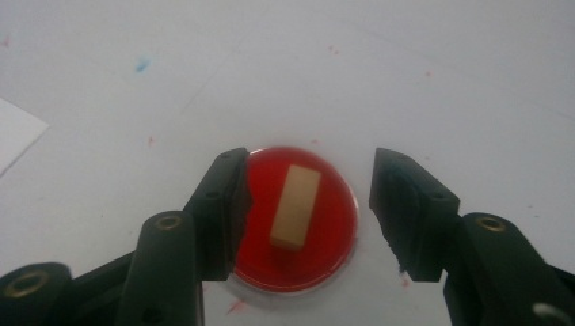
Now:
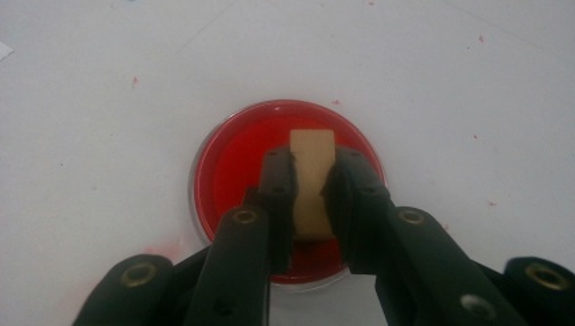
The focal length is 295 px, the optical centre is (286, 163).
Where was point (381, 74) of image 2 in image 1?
[349, 113]
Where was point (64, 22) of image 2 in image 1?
[87, 96]
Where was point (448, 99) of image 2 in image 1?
[403, 130]
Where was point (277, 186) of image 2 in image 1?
moved
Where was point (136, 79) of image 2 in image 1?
[151, 139]
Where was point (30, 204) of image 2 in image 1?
[82, 250]
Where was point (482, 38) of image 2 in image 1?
[429, 74]
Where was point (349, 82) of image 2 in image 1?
[323, 123]
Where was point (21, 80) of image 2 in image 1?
[60, 150]
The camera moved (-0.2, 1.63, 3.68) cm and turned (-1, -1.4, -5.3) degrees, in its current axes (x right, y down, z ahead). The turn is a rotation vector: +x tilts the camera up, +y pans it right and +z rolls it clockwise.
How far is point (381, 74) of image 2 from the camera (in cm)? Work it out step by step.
Same point in image 1: (349, 113)
Lens distortion: small
Without the rotation = (349, 113) rotated by (1, 1.4, 5.3) degrees = (361, 114)
Shift in y = 114 - 74 = 40 px
Pixels from centre = 114 - 163 = -49 px
Depth = (focal length × move down - pixels from centre × move ahead) / shift = (295 × 1.63 - (-49) × 3.68) / 40 = (480.85 - (-180.32)) / 40 = 661.17 / 40 = 16.5 cm
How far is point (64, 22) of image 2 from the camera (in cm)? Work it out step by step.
Same point in image 1: (87, 96)
Lens distortion: small
Without the rotation = (87, 96) rotated by (1, 1.4, 5.3) degrees = (104, 74)
Shift in y = 74 - 22 = 52 px
Pixels from centre = 74 - 163 = -89 px
Depth = (focal length × move down - pixels from centre × move ahead) / shift = (295 × 1.63 - (-89) × 3.68) / 52 = (480.85 - (-327.52)) / 52 = 808.37 / 52 = 15.5 cm
